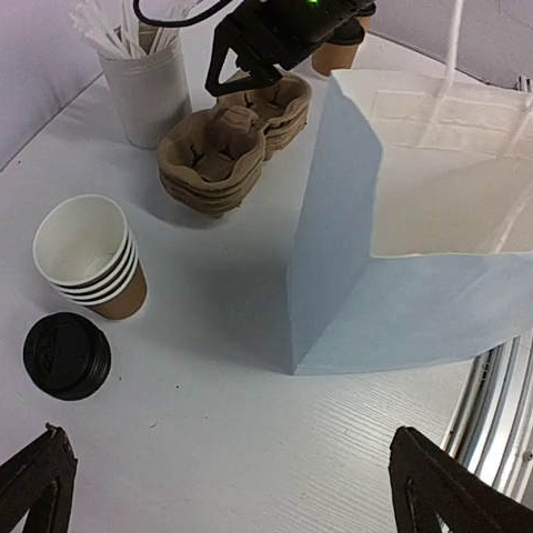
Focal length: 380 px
horizontal and vertical fingertip correction for the upright pale blue paper bag at (423, 267) (centimeters): right by 7.6 and up by 2.5
the loose black lid at (66, 355) left/right of gripper: left
